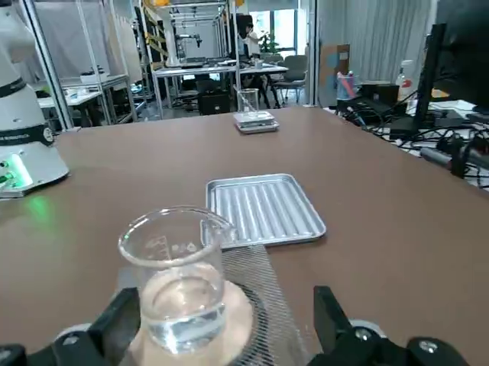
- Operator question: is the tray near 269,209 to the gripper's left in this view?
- No.
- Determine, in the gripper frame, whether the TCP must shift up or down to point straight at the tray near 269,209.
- Down.
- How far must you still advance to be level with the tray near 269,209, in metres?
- Roughly 0.400 m.
